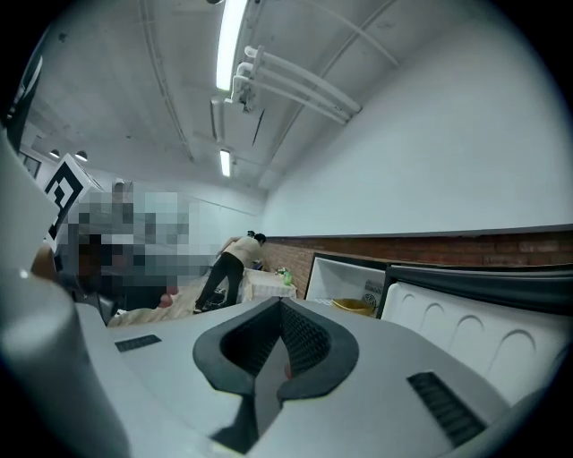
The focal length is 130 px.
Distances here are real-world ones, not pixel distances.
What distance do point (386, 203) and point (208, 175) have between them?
16.261 ft

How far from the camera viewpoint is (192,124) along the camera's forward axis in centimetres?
222.1

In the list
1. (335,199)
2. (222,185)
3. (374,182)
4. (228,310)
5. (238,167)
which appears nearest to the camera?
(228,310)

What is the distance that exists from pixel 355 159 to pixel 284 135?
1.600 metres

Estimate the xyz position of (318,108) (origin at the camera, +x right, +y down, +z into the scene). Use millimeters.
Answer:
(357, -1336, 1203)

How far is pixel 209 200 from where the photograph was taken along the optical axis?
4092 mm

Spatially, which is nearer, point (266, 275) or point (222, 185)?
point (266, 275)

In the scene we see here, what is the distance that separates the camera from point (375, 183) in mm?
853

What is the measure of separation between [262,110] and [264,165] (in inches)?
66.08

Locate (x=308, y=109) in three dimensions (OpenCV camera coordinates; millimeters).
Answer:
(319, -1712, 1574)

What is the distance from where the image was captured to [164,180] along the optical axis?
136.87 inches

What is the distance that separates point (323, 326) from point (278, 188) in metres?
3.518

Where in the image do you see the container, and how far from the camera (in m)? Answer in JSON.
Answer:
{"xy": [354, 306], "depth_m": 0.482}

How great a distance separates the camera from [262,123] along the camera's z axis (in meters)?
2.020

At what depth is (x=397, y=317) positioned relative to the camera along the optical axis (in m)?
0.175

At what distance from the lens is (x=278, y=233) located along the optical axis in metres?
2.573

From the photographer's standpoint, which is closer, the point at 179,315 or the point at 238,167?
the point at 179,315

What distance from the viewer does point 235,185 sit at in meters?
4.372
